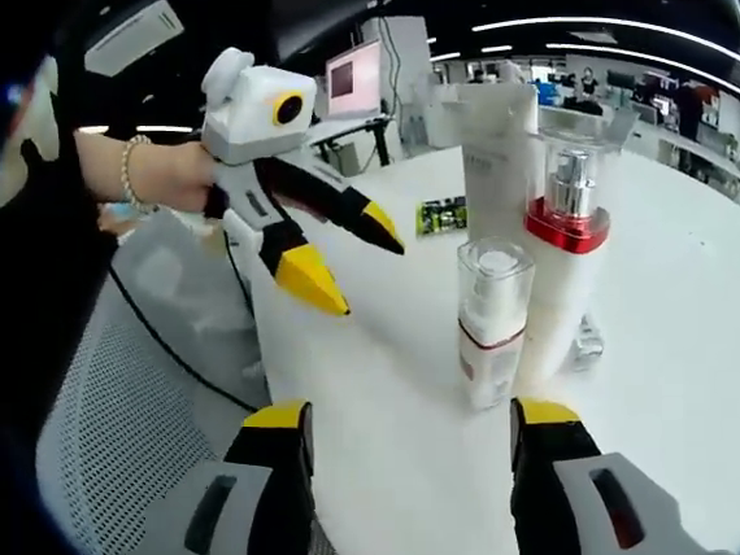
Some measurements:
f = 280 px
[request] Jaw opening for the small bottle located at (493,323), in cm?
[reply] about 3.3 cm
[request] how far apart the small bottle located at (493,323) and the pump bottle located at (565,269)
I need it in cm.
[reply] about 4.2 cm
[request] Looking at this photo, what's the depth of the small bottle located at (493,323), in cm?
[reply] about 11.5 cm
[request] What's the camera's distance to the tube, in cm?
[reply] about 12.9 cm
